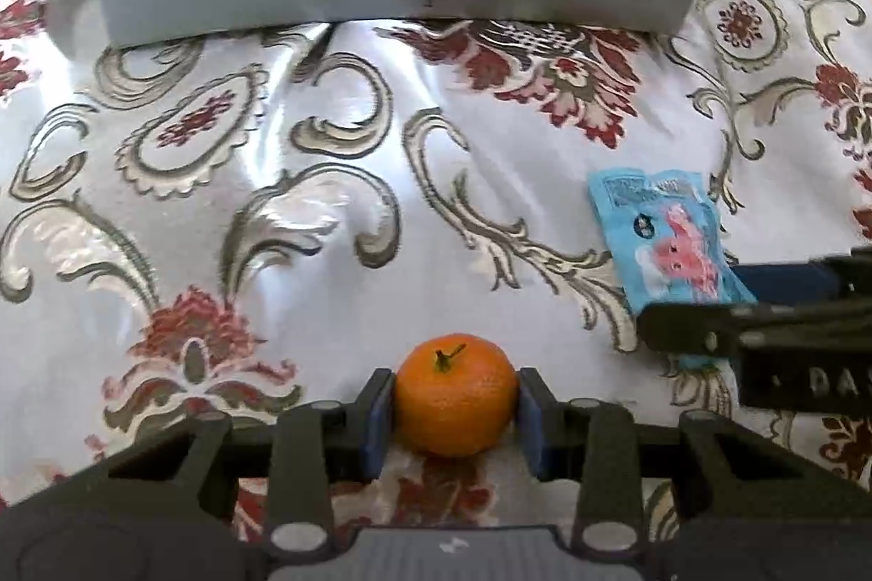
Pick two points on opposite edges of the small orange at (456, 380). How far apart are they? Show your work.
Real span ≈ 3.5 cm
Edges: (453, 457), (459, 333)
Span in pixels = √((459 - 453)² + (457 - 333)²) = 124 px
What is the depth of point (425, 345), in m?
0.149
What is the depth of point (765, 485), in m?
0.063
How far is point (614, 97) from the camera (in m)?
0.253
